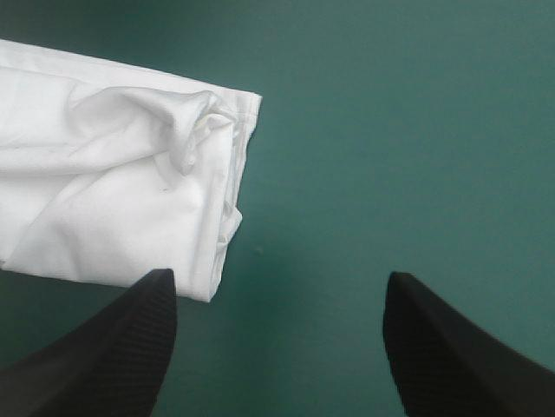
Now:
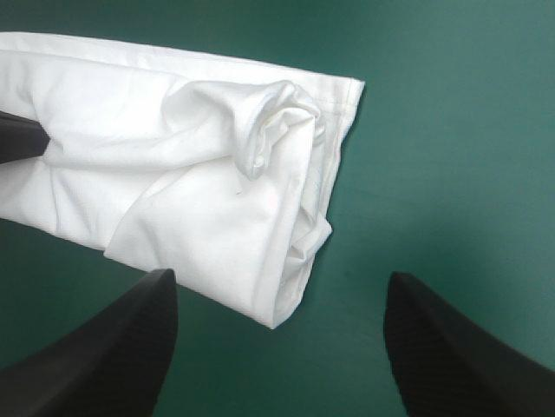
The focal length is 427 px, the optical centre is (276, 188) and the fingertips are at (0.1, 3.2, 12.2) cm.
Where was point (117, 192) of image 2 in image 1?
[16, 199]
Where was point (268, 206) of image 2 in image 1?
[194, 199]
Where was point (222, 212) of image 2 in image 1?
[151, 207]
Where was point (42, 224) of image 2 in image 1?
out of view
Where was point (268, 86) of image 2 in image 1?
[196, 95]
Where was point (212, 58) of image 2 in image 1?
[114, 65]
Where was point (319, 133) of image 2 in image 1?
[235, 136]
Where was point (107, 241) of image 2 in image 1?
[7, 251]
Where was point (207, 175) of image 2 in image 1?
[130, 175]
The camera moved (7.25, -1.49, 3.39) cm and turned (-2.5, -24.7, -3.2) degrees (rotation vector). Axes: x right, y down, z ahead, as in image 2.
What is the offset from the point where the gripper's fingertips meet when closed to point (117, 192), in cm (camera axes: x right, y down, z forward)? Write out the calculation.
In image 1: (16, 199)
Lens distortion: small
With the camera's turn undone = (16, 199) rotated by (2.5, 24.7, 3.2) degrees = (227, 172)
Disparity in x = 227 - 117 = 110 px
Pixels from centre = 227 - 276 = -49 px
Depth = (focal length × move right - pixels from centre × move ahead) / disparity = (427 × 7.25 - (-49) × 3.39) / 110 = (3095.75 - (-166.11)) / 110 = 3261.86 / 110 = 29.7 cm
Right of the camera = (x - centre x) × depth / focal length = (117 - 276) × 29.7 / 427 = -11.1 cm
Down from the camera = (y - centre y) × depth / focal length = (192 - 188) × 29.7 / 427 = 0.3 cm
From the fingertips = (right, down, depth) - fingertips = (-11.1, 0.3, 29.7) - (0.1, 3.2, 12.2) = (-11.2, -2.9, 17.5) cm
If I closed now, would that point be between the fingertips? no
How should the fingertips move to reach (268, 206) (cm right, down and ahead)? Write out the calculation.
In image 1: (194, 199)
Lens distortion: small
With the camera's turn undone = (194, 199) rotated by (2.5, 24.7, 3.2) degrees = (381, 181)
Disparity in x = 381 - 268 = 113 px
Pixels from centre = 381 - 276 = 105 px
Depth = (focal length × move right - pixels from centre × move ahead) / disparity = (427 × 7.25 - 105 × 3.39) / 113 = (3095.75 - 355.95) / 113 = 2739.8 / 113 = 24.2 cm
Right of the camera = (x - centre x) × depth / focal length = (268 - 276) × 24.2 / 427 = -0.5 cm
Down from the camera = (y - centre y) × depth / focal length = (206 - 188) × 24.2 / 427 = 1.0 cm
From the fingertips = (right, down, depth) - fingertips = (-0.5, 1.0, 24.2) - (0.1, 3.2, 12.2) = (-0.6, -2.2, 12.0) cm
If I closed now, would that point be between the fingertips? no
